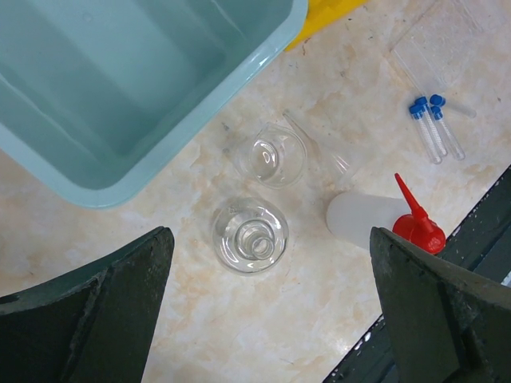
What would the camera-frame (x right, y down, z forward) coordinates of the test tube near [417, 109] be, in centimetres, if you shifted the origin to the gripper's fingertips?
[18.6, -12.2, 28.1]

